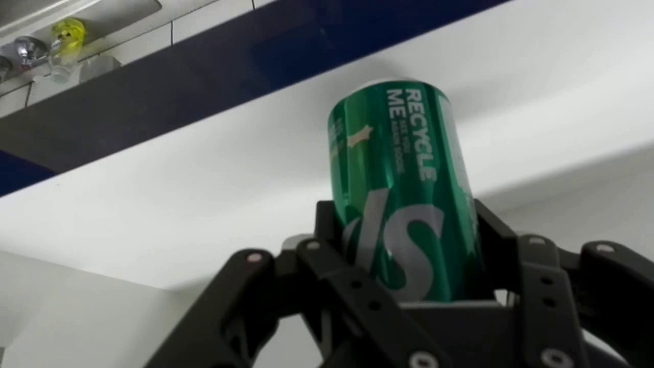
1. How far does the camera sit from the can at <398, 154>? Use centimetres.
13.7 cm
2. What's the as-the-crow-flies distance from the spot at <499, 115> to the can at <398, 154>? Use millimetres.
163 mm
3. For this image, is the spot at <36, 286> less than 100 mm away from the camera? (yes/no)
No
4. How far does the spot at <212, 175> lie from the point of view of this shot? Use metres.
0.256 m
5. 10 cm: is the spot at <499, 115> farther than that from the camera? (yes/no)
Yes
